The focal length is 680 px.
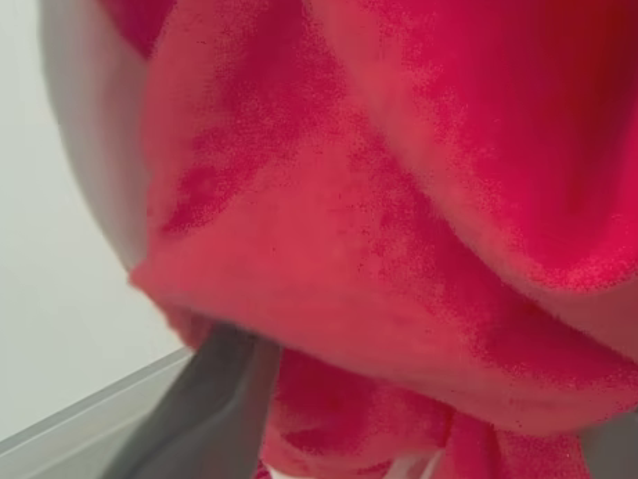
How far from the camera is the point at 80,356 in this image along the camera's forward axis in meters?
0.77

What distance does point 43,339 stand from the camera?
744 mm

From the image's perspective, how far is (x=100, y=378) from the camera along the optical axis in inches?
31.22

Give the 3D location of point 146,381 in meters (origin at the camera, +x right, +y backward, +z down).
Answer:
(-0.199, -0.819, 0.162)

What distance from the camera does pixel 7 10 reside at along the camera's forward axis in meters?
0.61

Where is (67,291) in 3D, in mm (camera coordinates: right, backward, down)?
(-257, -735, 52)

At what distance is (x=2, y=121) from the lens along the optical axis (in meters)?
0.64

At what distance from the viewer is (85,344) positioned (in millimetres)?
768

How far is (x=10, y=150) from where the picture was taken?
65.2 centimetres

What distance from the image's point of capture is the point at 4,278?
69.8cm

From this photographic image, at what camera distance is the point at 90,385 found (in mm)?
792
